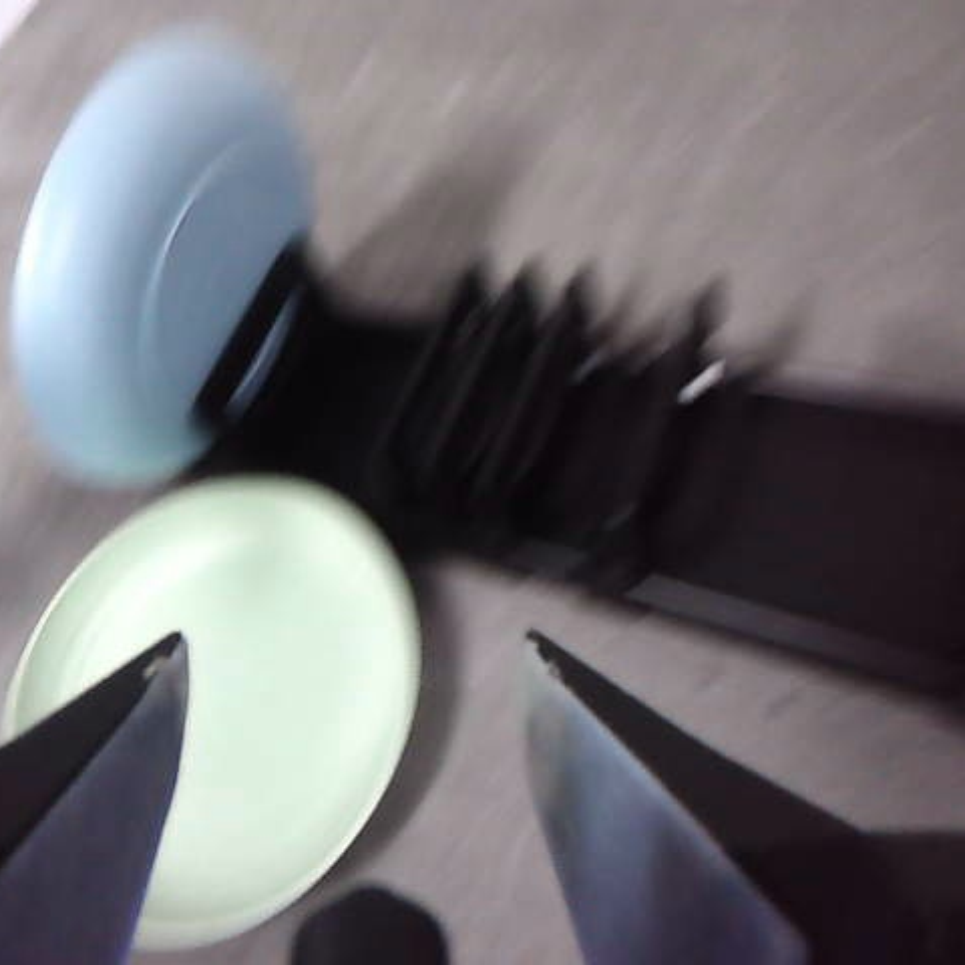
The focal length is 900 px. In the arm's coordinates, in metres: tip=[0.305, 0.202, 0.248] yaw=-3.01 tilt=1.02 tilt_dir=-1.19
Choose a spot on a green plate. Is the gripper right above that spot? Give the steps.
Green plate: at (280, 582)
Going straight down, the gripper lands at: (606, 947)
Error right in the image ≈ -0.128 m
Error up in the image ≈ 0.158 m
Image right, in the arm's axes = (cos(yaw), sin(yaw)) = (cos(-3.01), sin(-3.01)) = (-0.991, -0.131)
Image up, in the arm's axes = (-sin(yaw), cos(yaw)) = (0.131, -0.991)
Move = error right · image right + error up · image up = -0.128 · (-0.991, -0.131) + 0.158 · (0.131, -0.991) = (0.148, -0.140) m
Goal = tip + move = (0.305, 0.202) + (0.148, -0.140) = (0.453, 0.062) m
Length of the move = √(0.148² + (-0.140)²) = 0.204 m
Lined up (within 0.02 m)? 0.204 ≥ 0.02, so no
